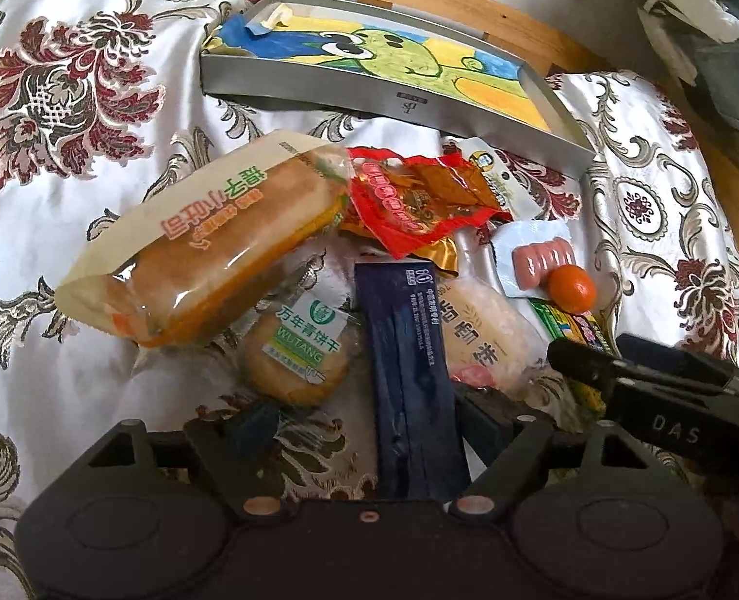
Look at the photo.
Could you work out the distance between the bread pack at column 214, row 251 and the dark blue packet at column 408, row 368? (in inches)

3.8

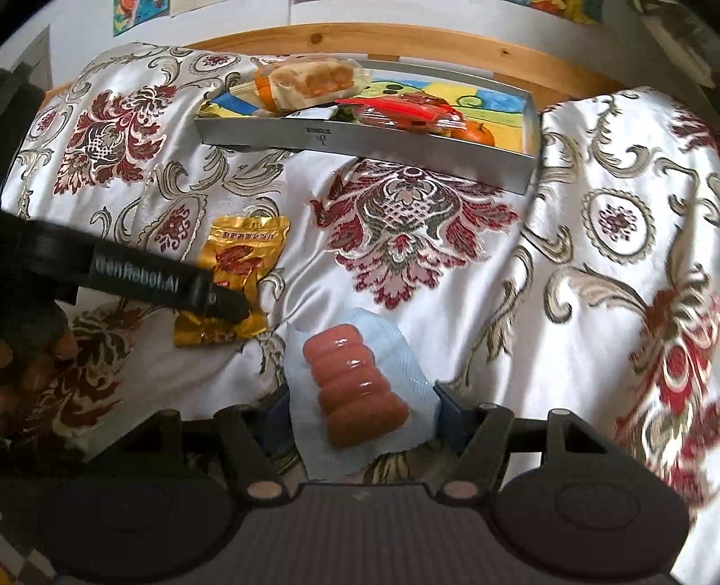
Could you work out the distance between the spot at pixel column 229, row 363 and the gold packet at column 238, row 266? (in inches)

2.8

